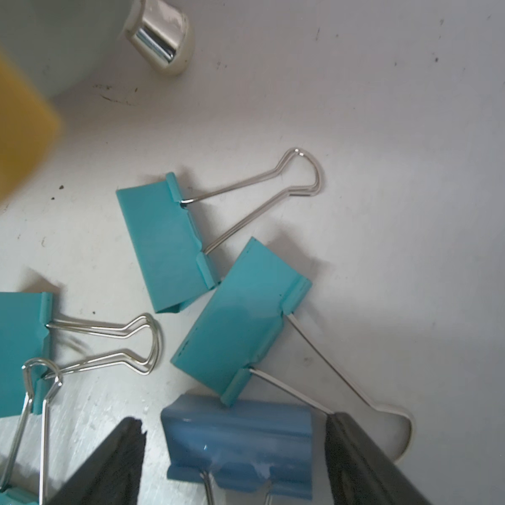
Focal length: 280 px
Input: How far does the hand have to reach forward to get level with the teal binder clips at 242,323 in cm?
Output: About 1.5 cm, forward only.
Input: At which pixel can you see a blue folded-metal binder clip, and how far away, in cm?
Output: 238,441, 8.7 cm
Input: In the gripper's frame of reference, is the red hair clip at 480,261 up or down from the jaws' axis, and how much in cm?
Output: This image doesn't seem to have a red hair clip in it.
